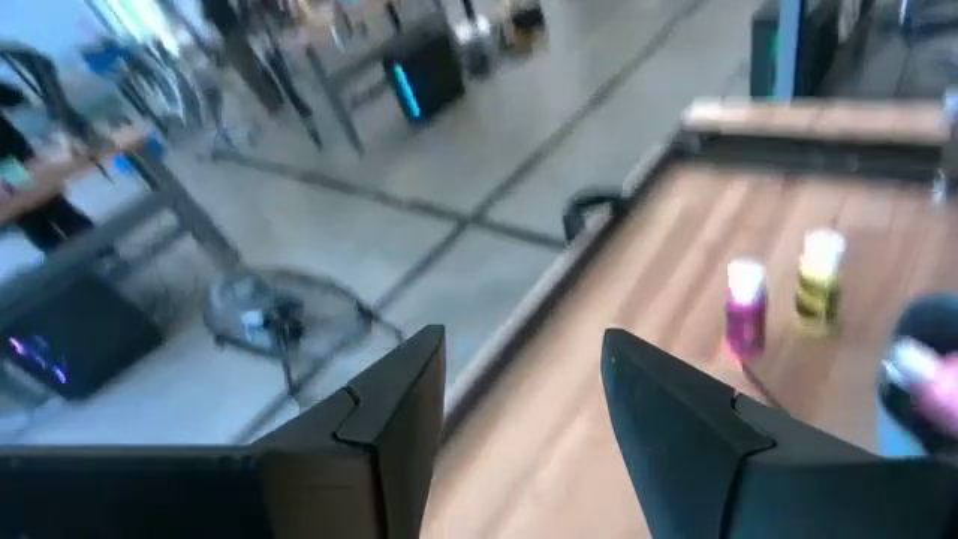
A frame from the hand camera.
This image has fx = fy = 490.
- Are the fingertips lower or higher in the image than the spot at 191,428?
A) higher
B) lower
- A
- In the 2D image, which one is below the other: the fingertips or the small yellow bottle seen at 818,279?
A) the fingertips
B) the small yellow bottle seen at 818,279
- A
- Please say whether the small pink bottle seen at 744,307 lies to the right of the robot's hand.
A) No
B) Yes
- B
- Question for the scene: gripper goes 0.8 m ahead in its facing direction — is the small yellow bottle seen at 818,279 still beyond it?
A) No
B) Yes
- A
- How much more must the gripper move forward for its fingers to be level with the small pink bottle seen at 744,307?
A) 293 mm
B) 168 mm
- A
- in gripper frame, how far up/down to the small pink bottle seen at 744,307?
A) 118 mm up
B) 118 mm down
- B
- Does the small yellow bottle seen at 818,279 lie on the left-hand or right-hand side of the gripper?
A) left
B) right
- B
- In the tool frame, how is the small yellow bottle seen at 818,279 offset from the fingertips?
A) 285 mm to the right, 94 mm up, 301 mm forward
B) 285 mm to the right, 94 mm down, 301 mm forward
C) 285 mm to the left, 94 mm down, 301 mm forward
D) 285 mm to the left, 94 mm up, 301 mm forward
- B
